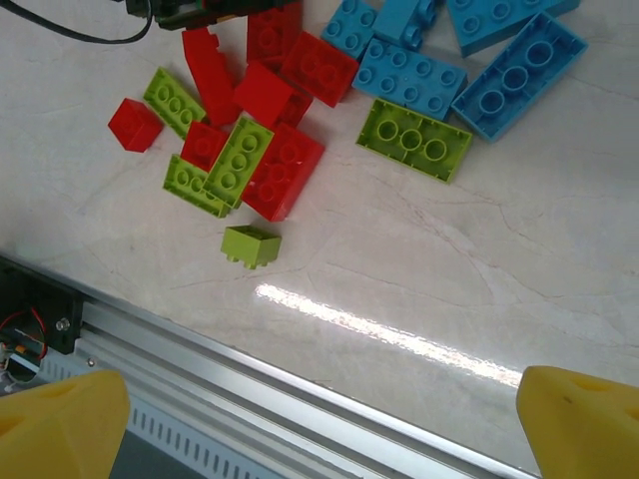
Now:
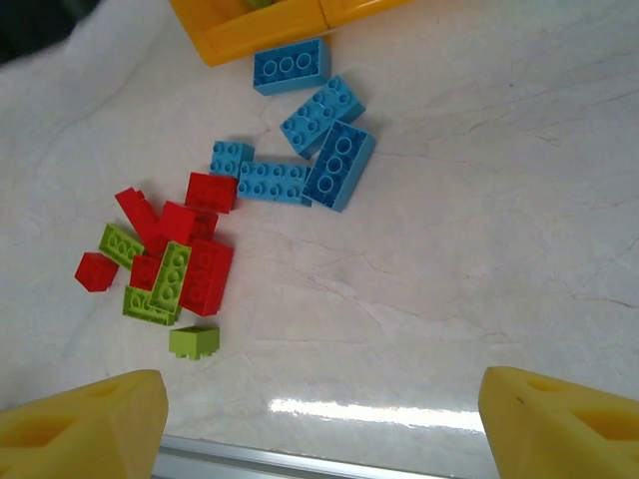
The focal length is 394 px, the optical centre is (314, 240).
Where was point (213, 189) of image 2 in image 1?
[325, 66]
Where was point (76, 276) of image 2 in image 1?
[110, 125]
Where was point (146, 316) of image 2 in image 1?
[192, 198]
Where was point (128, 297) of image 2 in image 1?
[172, 169]
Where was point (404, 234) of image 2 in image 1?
[567, 196]
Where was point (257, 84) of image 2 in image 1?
out of view
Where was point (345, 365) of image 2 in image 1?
[431, 324]
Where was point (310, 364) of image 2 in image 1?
[386, 310]
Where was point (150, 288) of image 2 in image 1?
[207, 168]
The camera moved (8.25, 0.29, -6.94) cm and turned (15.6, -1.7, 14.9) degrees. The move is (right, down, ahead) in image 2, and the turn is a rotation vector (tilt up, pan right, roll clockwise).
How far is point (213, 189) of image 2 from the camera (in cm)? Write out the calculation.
In image 1: (325, 66)
Lens distortion: small
With the camera's turn undone = (325, 66) rotated by (-15.6, 1.7, -14.9) degrees = (307, 183)
Shift in x = 307 - 213 = 94 px
Pixels from centre = 307 - 314 = -7 px
Depth = (focal length * move right - pixels from centre * move ahead) / shift = (394 * 8.25 - (-7) * (-6.94)) / 94 = (3250.5 - 48.58) / 94 = 3201.92 / 94 = 34.1 cm
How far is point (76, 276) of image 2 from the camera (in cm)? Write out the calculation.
In image 1: (110, 125)
Lens distortion: small
With the camera's turn undone = (110, 125) rotated by (-15.6, 1.7, -14.9) degrees = (121, 287)
Shift in x = 121 - 76 = 45 px
Pixels from centre = 121 - 314 = -193 px
Depth = (focal length * move right - pixels from centre * move ahead) / shift = (394 * 8.25 - (-193) * (-6.94)) / 45 = (3250.5 - 1339.42) / 45 = 1911.08 / 45 = 42.5 cm
